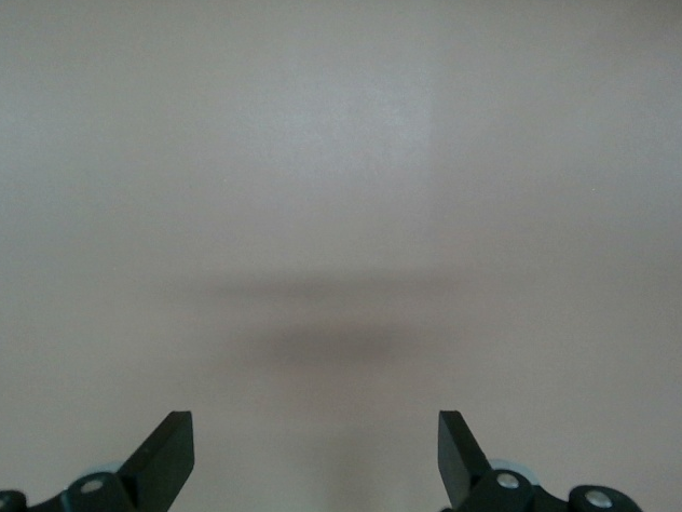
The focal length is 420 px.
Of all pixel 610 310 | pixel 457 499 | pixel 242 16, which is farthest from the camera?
pixel 610 310

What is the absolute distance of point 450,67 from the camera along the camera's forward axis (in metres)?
0.52

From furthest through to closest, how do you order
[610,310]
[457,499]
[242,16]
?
[610,310] → [242,16] → [457,499]

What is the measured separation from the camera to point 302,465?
61.7 centimetres

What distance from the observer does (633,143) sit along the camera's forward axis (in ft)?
1.77

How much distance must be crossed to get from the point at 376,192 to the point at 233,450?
428 mm

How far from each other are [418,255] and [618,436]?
0.41 m

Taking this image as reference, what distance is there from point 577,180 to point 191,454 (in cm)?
56.8

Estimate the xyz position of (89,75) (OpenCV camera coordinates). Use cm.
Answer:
(-31.7, -22.7, 52.5)

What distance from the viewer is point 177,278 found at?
573 mm

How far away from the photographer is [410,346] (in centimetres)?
59.0

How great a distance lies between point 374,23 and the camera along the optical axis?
1.687 feet

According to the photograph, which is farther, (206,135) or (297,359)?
(297,359)

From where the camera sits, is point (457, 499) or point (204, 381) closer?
point (457, 499)

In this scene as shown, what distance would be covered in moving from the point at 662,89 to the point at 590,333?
33.0cm

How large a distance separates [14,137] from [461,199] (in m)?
0.59

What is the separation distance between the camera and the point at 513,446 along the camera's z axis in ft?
2.01

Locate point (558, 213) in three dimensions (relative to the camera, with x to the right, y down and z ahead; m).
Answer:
(0.291, -0.057, 0.556)

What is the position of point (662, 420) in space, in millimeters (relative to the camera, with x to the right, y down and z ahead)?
(472, 242, 604)

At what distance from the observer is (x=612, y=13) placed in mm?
512

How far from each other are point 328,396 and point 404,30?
0.50 m

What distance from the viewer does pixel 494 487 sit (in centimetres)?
10.1

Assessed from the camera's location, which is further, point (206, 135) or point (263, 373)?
point (263, 373)
